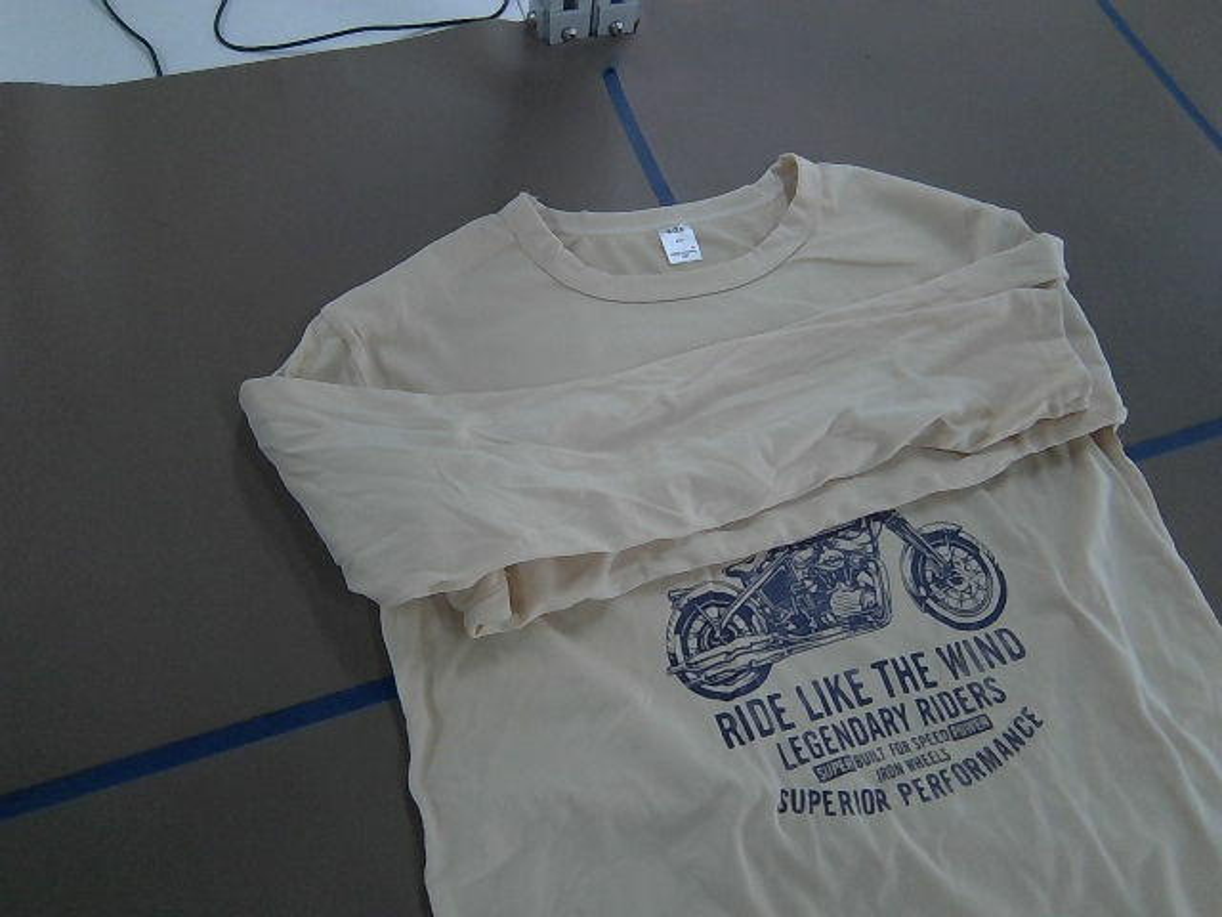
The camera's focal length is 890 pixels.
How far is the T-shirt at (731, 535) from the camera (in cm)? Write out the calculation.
Actual span ≈ 41.7 cm
Endpoints: (321, 535), (1167, 535)
Span in the image = 1167 − 321 = 846 px
Depth = focal length × actual span ÷ span in the image = 890 × 41.7 ÷ 846 = 43.9 cm
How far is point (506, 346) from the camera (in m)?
0.469
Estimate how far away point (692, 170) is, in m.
0.545
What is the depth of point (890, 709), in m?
0.400
